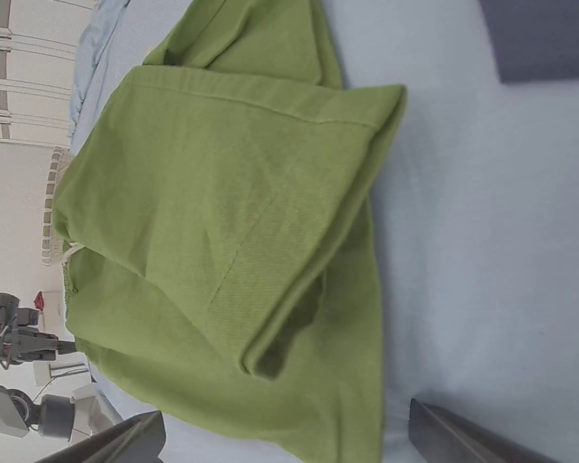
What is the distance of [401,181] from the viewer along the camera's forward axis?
0.076 metres

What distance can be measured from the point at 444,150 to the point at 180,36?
18.9 cm

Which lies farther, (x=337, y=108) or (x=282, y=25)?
(x=282, y=25)

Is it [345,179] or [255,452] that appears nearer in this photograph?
[345,179]

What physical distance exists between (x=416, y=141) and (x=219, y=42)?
0.426 feet

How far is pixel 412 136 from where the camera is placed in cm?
7.5

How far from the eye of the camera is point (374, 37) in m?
0.085

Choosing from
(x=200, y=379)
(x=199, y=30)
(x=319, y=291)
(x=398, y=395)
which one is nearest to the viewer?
(x=398, y=395)

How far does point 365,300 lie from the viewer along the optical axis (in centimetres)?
7.9

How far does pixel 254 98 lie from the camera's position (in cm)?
10.7

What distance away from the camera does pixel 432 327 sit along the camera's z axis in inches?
2.57

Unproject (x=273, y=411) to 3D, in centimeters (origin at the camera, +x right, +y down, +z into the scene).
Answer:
(-0.6, 7.0, 9.3)

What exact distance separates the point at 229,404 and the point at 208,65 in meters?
0.183

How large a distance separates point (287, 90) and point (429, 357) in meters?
0.099

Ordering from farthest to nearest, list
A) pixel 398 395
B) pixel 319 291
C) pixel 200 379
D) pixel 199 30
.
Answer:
pixel 199 30 → pixel 200 379 → pixel 319 291 → pixel 398 395

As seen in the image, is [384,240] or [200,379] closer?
[384,240]

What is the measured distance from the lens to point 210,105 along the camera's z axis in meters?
0.128

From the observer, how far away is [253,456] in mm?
110

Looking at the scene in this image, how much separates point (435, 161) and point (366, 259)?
0.033m

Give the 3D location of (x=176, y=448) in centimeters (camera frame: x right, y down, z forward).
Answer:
(-8.8, 16.5, 16.4)

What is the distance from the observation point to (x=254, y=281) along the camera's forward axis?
0.081m

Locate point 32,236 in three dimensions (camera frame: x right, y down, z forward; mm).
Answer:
(-2771, -66, 2326)

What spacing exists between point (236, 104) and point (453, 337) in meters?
0.116
